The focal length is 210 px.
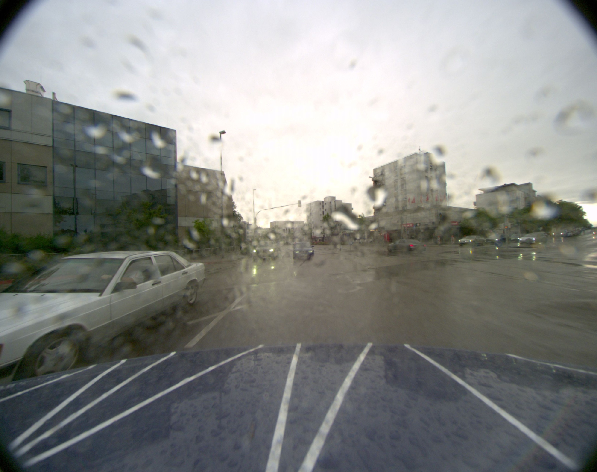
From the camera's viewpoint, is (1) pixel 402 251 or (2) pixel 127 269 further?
(1) pixel 402 251

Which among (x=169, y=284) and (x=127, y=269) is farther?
(x=169, y=284)

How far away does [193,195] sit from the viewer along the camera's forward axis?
122 feet

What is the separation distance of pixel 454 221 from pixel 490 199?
4092 cm

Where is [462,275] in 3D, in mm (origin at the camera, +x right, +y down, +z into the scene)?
(7241, 1663, 9300)

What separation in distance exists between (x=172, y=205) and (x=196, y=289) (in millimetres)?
23989

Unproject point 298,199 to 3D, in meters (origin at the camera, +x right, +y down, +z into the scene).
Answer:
(-0.15, -5.02, 27.40)

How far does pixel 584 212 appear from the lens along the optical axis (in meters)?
57.4

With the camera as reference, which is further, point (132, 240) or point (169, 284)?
point (132, 240)

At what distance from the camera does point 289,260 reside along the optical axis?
17476mm

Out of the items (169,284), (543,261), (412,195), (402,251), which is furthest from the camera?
(412,195)

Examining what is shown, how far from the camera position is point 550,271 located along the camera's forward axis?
10.6 metres

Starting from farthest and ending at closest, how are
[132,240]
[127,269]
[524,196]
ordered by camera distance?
[524,196], [132,240], [127,269]

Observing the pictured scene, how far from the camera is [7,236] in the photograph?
1468 cm

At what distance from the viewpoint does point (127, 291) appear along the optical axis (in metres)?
3.54

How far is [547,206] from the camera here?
59.6 metres

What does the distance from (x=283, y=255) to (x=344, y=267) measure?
11512 mm

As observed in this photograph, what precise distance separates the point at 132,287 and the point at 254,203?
1602 inches

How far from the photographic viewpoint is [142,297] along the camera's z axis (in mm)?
3500

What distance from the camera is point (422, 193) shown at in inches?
2216

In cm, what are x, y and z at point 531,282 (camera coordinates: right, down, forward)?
(860, 163, 777)

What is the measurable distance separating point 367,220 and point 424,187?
16999mm

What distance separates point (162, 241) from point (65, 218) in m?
9.36
